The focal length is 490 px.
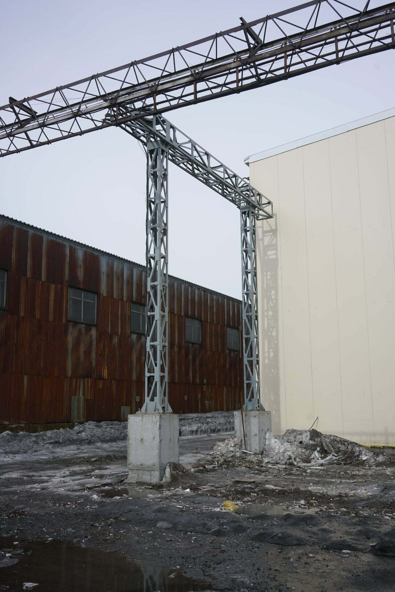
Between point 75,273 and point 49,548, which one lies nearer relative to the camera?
point 49,548

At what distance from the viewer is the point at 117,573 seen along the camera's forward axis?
559 cm

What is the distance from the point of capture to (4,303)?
19.4m

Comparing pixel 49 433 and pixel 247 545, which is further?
pixel 49 433

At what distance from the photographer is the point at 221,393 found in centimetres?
3278

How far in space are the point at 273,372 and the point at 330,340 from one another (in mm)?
2525

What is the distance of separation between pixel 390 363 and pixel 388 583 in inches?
494

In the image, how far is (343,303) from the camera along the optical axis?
18.0m

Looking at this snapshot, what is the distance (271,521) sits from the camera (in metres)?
7.65

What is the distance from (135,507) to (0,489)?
13.5 ft

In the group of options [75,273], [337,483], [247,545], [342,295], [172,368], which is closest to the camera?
[247,545]

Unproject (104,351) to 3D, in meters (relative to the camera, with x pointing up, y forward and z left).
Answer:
(-2.67, 23.92, 4.53)

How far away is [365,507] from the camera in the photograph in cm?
869

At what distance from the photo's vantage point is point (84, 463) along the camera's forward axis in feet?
51.6

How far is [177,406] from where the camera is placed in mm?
28672

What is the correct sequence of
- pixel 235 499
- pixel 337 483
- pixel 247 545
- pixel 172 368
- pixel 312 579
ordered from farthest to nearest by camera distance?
pixel 172 368 > pixel 337 483 > pixel 235 499 > pixel 247 545 > pixel 312 579

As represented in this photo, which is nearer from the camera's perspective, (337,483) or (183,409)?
(337,483)

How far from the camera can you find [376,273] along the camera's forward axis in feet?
57.6

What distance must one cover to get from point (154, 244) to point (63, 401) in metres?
11.2

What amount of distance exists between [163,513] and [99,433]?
14622mm

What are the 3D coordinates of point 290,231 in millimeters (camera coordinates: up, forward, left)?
(2580, 19594, -3701)

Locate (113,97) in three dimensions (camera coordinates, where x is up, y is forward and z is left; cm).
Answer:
(539, 1341, 228)

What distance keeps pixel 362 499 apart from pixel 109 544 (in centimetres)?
516
